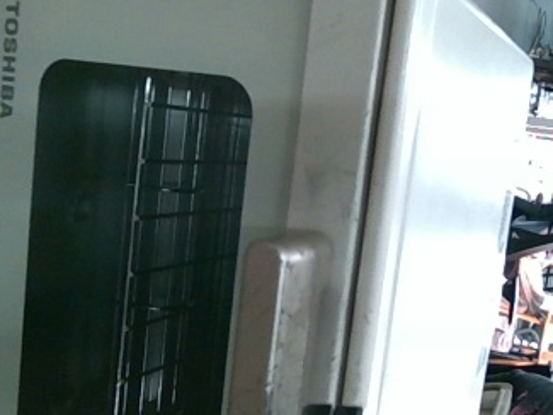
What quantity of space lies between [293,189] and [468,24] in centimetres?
8.4

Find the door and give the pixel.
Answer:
(130, 272)

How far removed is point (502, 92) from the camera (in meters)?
0.275

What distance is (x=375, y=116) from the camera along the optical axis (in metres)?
0.178

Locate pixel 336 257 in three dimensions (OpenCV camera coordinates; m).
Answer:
(0.017, 0.014, 0.185)

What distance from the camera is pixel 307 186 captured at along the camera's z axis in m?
0.189

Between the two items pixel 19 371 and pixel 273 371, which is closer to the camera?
pixel 273 371

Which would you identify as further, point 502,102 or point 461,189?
point 502,102

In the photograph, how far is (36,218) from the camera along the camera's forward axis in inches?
10.42

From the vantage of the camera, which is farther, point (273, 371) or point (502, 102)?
point (502, 102)

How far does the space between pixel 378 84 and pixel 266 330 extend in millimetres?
73

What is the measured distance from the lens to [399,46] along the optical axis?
0.571ft

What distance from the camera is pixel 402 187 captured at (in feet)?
0.605

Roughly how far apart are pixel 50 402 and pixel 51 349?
0.025m

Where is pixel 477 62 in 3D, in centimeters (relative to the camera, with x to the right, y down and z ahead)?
(7.3, -5.3, 23.2)

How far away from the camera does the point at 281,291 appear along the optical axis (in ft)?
0.566

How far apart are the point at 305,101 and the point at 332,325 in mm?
64

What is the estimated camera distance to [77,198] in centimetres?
27.5
